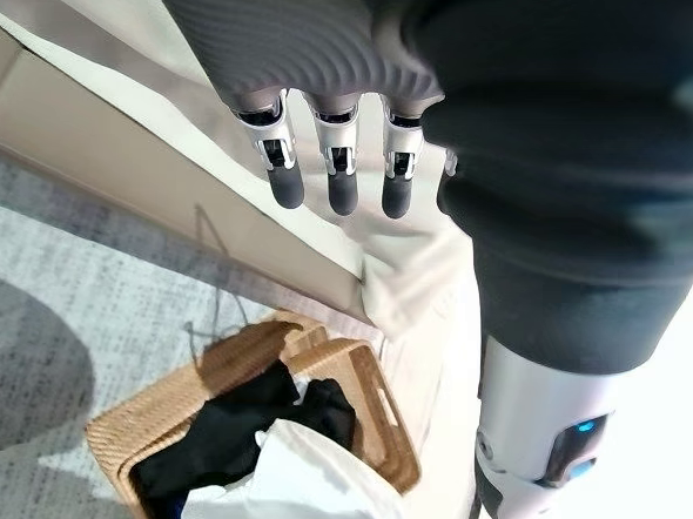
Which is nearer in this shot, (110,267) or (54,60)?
(54,60)

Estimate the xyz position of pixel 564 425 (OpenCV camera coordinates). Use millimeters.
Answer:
(39, 30, 62)

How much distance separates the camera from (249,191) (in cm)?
36.6

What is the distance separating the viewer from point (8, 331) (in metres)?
0.45

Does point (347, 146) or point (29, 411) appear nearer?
point (347, 146)

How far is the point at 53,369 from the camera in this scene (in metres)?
0.48

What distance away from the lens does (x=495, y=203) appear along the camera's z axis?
6.1 cm

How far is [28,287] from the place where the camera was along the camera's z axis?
0.45m

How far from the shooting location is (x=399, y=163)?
0.540 feet

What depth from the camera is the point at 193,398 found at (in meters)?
0.50

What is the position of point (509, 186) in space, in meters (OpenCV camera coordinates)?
(0.026, -0.011, 0.058)

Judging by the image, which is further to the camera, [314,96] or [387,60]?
[314,96]

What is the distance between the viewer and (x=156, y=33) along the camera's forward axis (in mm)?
228

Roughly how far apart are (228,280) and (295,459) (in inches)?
13.56

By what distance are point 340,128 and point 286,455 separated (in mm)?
368

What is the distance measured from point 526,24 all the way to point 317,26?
0.127 ft

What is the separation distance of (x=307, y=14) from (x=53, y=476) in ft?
2.18
